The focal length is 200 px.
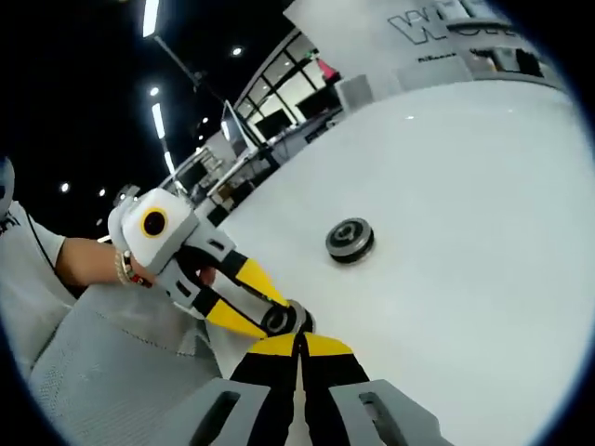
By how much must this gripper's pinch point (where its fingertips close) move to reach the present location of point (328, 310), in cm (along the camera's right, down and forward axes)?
(1.8, -0.6, 1.5)

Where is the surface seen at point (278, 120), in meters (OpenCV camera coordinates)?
(-0.314, -1.701, 2.477)

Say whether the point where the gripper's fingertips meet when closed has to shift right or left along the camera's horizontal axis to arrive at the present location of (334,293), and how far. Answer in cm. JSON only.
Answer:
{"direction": "right", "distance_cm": 2.3}

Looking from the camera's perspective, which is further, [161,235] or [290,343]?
[161,235]

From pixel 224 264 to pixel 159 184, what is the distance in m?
6.061

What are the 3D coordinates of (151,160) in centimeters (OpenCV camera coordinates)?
(-353.5, -183.0, 339.6)

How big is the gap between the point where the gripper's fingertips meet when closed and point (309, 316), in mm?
9

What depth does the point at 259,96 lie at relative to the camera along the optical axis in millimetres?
3534

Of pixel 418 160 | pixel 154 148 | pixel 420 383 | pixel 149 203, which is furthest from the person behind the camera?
pixel 154 148

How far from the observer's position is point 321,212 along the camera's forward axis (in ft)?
0.856

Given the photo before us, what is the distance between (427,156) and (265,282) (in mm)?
251

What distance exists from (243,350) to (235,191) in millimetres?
3932

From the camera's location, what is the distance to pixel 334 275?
0.541 ft

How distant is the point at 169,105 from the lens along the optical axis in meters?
2.335

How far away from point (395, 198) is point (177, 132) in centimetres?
483.1

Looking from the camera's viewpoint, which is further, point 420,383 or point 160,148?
point 160,148

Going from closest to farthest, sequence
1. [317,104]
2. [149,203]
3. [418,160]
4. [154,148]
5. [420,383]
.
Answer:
[420,383] < [149,203] < [418,160] < [317,104] < [154,148]

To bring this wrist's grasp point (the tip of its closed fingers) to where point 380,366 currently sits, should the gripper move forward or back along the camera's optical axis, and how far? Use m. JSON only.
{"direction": "back", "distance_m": 0.038}

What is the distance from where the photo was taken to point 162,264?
0.142 meters

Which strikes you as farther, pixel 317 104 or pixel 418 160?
pixel 317 104

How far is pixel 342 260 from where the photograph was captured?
16.0 cm

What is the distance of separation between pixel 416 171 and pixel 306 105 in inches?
138.27

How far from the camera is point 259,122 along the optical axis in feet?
7.782

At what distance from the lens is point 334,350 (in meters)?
0.081

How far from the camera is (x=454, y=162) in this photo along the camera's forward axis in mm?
165

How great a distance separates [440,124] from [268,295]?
0.394 m

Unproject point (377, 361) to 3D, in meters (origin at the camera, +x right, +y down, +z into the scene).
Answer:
(0.045, 0.072, 0.090)
